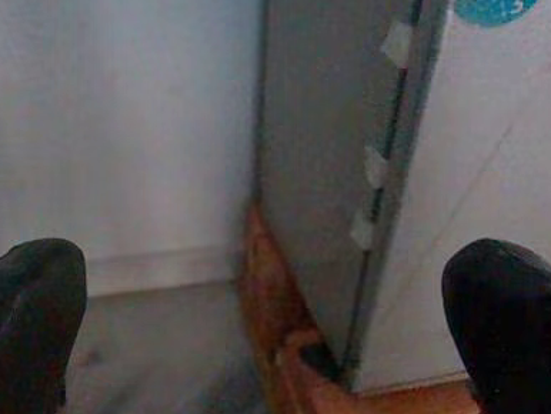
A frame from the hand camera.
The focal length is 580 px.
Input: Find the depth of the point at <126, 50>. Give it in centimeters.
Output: 87.5 centimeters.
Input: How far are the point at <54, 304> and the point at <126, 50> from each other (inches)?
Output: 33.6 inches.
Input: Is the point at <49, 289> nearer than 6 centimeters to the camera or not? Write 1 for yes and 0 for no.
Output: 0
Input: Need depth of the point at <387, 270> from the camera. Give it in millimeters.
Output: 587 millimeters.
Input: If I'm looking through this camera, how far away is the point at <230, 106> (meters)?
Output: 0.971 meters.
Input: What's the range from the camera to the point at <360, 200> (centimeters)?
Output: 60.0 centimeters.
